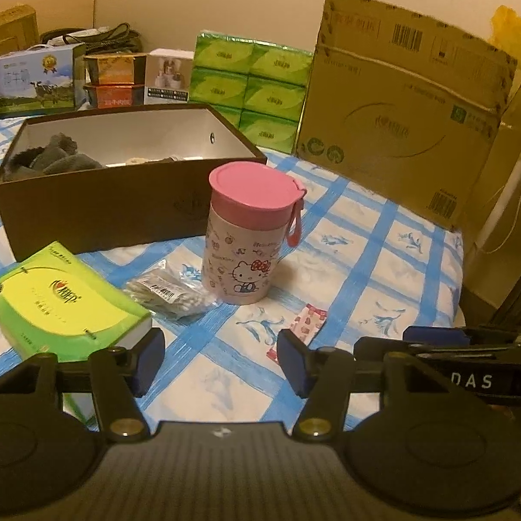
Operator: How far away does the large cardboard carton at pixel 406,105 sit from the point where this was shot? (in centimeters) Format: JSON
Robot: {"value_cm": 48.7}
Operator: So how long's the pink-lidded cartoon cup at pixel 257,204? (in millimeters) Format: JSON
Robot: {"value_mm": 157}
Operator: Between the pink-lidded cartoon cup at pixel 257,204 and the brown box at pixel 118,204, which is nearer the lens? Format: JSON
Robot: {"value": "pink-lidded cartoon cup"}
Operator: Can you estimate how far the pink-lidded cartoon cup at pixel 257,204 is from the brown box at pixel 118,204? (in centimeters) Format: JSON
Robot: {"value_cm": 17.4}
